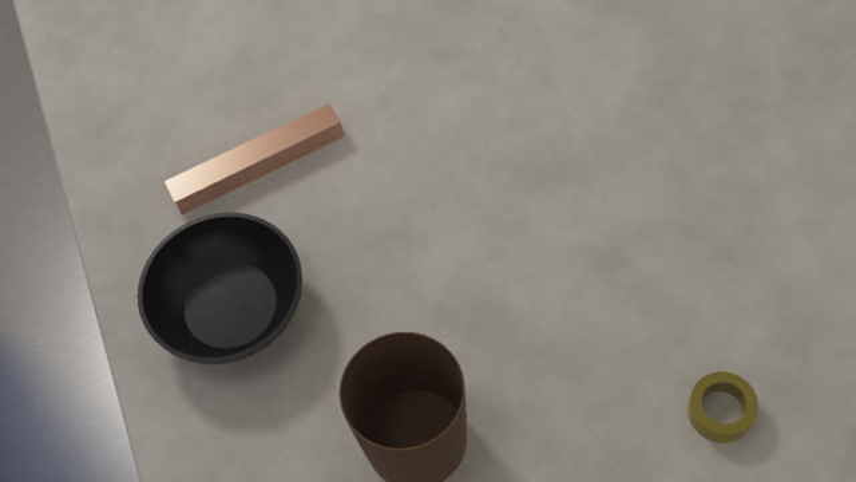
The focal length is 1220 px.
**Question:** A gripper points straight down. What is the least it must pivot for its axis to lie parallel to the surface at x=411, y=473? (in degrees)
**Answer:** 3

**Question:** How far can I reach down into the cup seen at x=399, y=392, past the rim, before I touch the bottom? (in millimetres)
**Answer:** 96

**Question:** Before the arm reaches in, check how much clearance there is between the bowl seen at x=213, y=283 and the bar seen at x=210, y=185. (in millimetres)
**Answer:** 42

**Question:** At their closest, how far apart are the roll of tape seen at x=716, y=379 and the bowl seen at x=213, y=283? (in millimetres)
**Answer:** 299

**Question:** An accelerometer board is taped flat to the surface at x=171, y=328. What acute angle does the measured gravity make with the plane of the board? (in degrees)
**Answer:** 41

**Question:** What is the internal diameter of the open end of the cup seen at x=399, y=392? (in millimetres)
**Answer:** 83

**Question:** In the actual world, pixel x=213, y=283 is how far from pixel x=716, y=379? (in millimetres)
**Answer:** 399

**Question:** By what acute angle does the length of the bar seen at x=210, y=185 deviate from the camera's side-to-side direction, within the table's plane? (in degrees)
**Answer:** 28

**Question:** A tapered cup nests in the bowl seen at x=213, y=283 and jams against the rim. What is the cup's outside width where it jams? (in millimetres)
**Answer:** 121

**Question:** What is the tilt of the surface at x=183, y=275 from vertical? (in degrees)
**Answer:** 45

